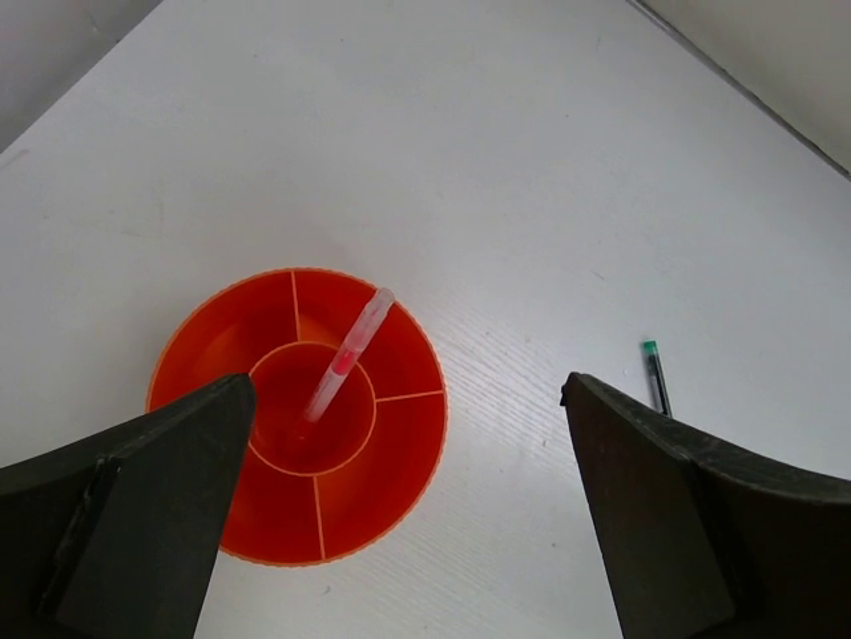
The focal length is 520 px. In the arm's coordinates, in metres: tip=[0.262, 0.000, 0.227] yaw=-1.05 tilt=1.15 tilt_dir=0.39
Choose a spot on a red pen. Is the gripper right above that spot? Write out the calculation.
Red pen: pixel (347, 357)
Where the gripper would land: (353, 414)
Offset right in the picture ~ -0.008 m
Offset up in the picture ~ 0.022 m
Picture right, in the arm's axes = (cos(yaw), sin(yaw)) = (cos(-1.05), sin(-1.05)) = (0.498, -0.867)
Picture up, in the arm's axes = (-sin(yaw), cos(yaw)) = (0.867, 0.498)
Move = offset right * picture right + offset up * picture up = -0.008 * (0.498, -0.867) + 0.022 * (0.867, 0.498) = (0.015, 0.018) m
New position = tip + move = (0.262, 0.000) + (0.015, 0.018) = (0.277, 0.018) m
Distance to move = sqrt(0.015**2 + 0.018**2) = 0.023 m
Lined up (within 0.02 m)? 0.023 >= 0.02, so no
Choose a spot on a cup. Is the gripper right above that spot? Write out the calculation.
Cup: pixel (386, 458)
Where the gripper would land: (353, 414)
Offset right in the picture ~ 0.028 m
Offset up in the picture ~ -0.021 m
Picture right, in the arm's axes = (cos(yaw), sin(yaw)) = (cos(-1.05), sin(-1.05)) = (0.498, -0.867)
Picture up, in the arm's axes = (-sin(yaw), cos(yaw)) = (0.867, 0.498)
Move = offset right * picture right + offset up * picture up = 0.028 * (0.498, -0.867) + (-0.021) * (0.867, 0.498) = (-0.004, -0.035) m
New position = tip + move = (0.262, 0.000) + (-0.004, -0.035) = (0.258, -0.035) m
Distance to move = sqrt((-0.004)**2 + (-0.035)**2) = 0.035 m
Lined up (within 0.02 m)? 0.035 >= 0.02, so no
